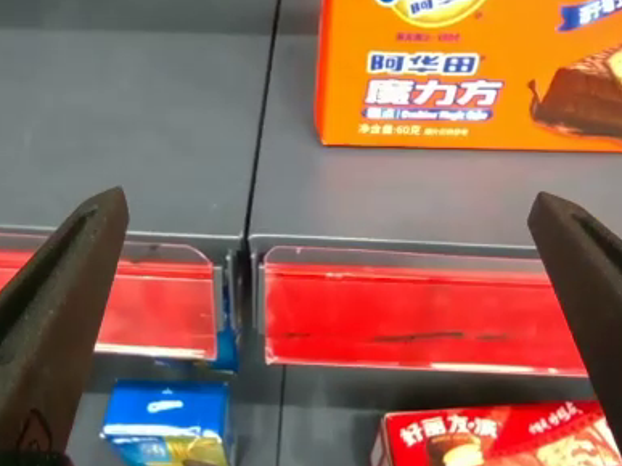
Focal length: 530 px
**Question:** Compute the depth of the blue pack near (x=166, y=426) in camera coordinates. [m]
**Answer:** 0.417

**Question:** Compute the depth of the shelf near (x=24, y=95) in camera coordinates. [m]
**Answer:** 0.233

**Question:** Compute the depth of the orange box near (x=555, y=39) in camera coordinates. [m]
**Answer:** 0.175

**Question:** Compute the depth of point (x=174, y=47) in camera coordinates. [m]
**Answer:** 0.257

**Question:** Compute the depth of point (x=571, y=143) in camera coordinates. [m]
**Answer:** 0.209

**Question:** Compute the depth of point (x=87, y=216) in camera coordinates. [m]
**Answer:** 0.106

